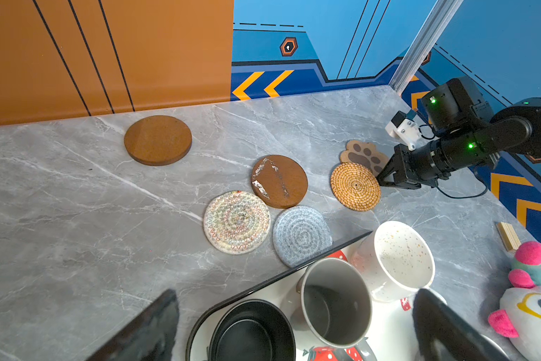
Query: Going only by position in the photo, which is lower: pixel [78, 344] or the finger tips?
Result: pixel [78, 344]
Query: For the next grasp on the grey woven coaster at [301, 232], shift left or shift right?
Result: right
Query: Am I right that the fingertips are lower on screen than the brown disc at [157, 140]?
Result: yes
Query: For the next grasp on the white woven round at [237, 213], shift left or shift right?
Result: left
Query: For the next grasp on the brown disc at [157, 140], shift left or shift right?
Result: left
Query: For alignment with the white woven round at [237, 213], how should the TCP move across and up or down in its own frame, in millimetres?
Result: left by 94mm, down by 155mm
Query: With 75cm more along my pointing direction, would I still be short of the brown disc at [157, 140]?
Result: no
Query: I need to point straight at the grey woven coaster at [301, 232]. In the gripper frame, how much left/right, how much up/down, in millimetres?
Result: right by 12mm, down by 188mm
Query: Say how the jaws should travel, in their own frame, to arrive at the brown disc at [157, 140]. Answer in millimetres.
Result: left by 248mm, down by 65mm, forward by 350mm
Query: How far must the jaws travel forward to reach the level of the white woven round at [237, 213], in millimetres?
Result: 264mm
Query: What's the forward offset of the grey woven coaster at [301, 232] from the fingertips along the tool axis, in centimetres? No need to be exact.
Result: 26cm
